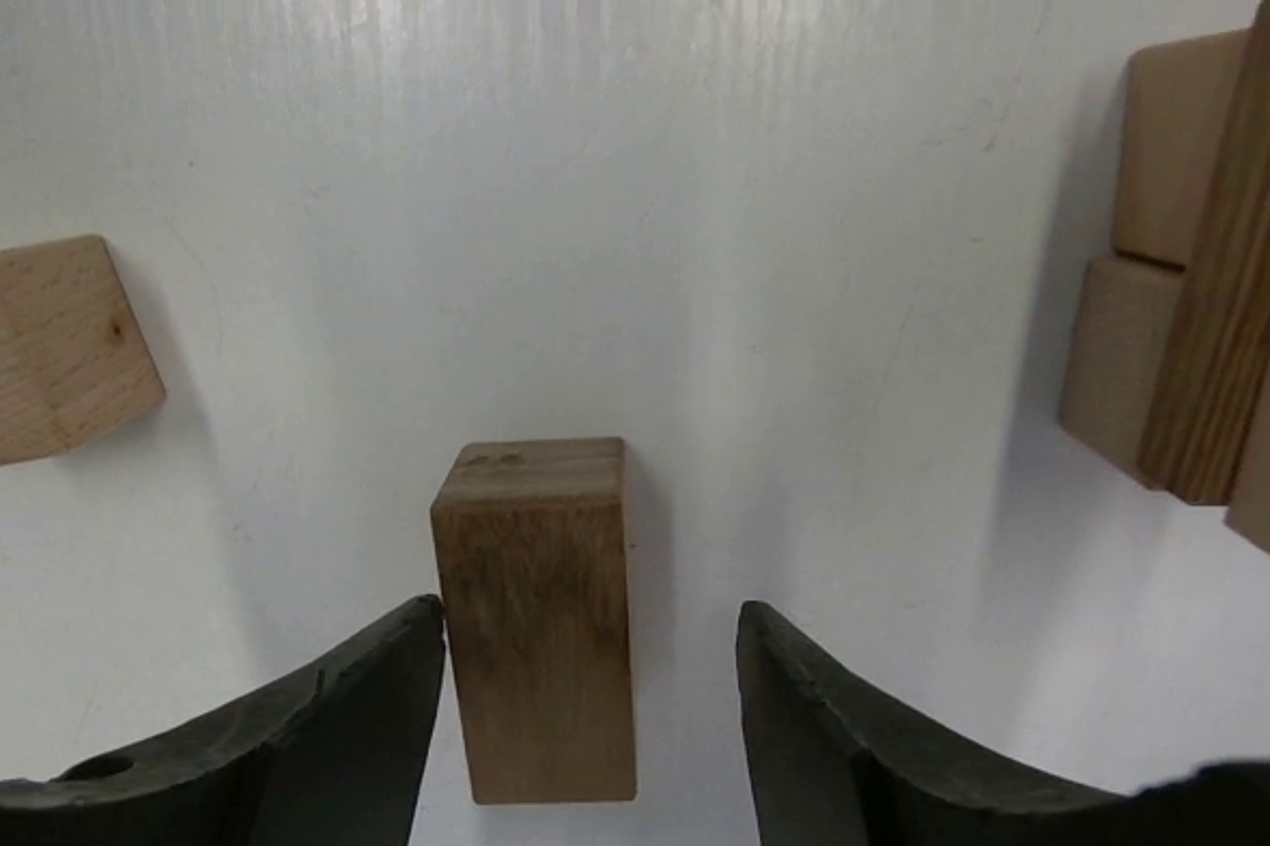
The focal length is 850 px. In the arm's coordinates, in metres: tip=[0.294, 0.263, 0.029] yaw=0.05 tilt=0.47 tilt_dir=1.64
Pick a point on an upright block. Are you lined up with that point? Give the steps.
Upright block: at (537, 614)
Going straight down, the gripper lands at: (587, 617)
Gap right in the picture: about -0.007 m
Gap up in the picture: about 0.009 m
Picture right, in the arm's axes = (cos(yaw), sin(yaw)) = (cos(0.05), sin(0.05)) = (0.999, 0.050)
Picture up, in the arm's axes = (-sin(yaw), cos(yaw)) = (-0.050, 0.999)
Move = gap right * picture right + gap up * picture up = -0.007 * (0.999, 0.050) + 0.009 * (-0.050, 0.999) = (-0.007, 0.009) m
Goal = tip + move = (0.294, 0.263) + (-0.007, 0.009) = (0.287, 0.272) m
Length of the move = sqrt((-0.007)^2 + 0.009^2) = 0.011 m
Lined up (within 0.02 m)? 0.011 < 0.02, so yes
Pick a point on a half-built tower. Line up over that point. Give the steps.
Half-built tower: at (1182, 259)
Going straight down, the gripper lands at: (587, 617)
Gap right in the picture: about 0.084 m
Gap up in the picture: about 0.062 m
Picture right, in the arm's axes = (cos(yaw), sin(yaw)) = (cos(0.05), sin(0.05)) = (0.999, 0.050)
Picture up, in the arm's axes = (-sin(yaw), cos(yaw)) = (-0.050, 0.999)
Move = gap right * picture right + gap up * picture up = 0.084 * (0.999, 0.050) + 0.062 * (-0.050, 0.999) = (0.081, 0.066) m
Goal = tip + move = (0.294, 0.263) + (0.081, 0.066) = (0.375, 0.329) m
Length of the move = sqrt(0.081^2 + 0.066^2) = 0.104 m
Lined up before the move (within 0.02 m)? 0.104 >= 0.02, so no
